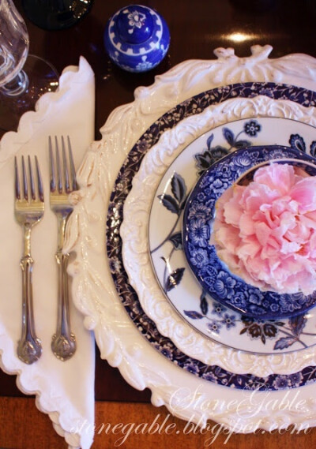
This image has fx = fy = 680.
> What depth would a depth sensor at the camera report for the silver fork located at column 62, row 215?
22.8 inches
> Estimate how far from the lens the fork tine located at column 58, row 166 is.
22.9 inches
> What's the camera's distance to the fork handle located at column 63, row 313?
22.4 inches
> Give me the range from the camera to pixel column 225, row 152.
22.5 inches
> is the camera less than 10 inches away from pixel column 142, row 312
No
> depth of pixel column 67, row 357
22.3 inches
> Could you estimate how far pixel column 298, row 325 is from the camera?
22.0 inches
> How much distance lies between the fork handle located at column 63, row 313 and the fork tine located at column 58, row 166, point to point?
4.9 inches
